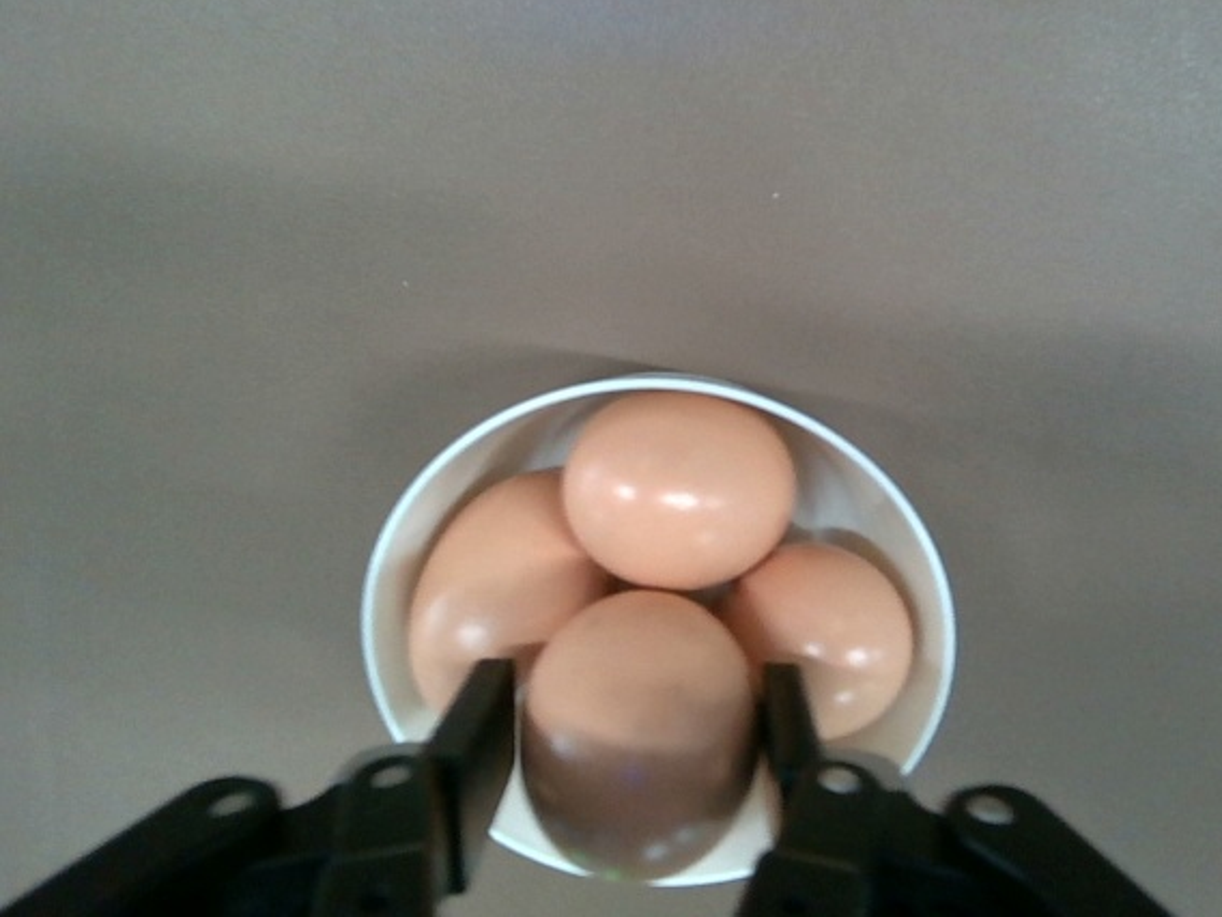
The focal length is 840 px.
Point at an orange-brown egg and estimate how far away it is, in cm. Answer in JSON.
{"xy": [680, 485], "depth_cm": 15.5}
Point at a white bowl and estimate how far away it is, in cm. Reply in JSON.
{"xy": [848, 506], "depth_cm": 18.2}
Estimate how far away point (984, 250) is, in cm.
18.9
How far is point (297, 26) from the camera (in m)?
0.177
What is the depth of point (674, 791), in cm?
13.1
